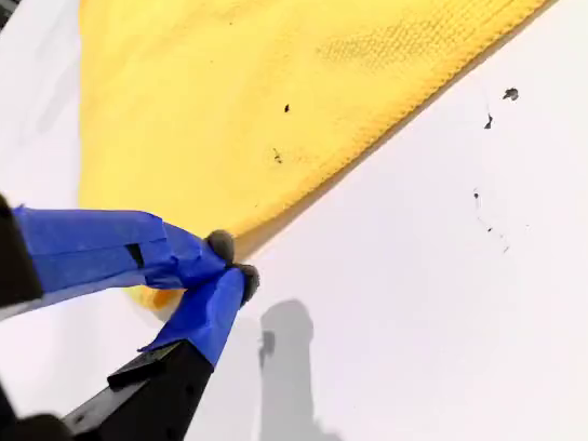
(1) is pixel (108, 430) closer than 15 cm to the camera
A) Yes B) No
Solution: A
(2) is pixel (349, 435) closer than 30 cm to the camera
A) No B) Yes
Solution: B
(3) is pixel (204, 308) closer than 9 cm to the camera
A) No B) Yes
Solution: A
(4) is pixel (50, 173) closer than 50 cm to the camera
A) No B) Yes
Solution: B
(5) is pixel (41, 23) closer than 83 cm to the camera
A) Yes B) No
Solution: A
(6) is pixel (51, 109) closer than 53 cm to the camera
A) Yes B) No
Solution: A
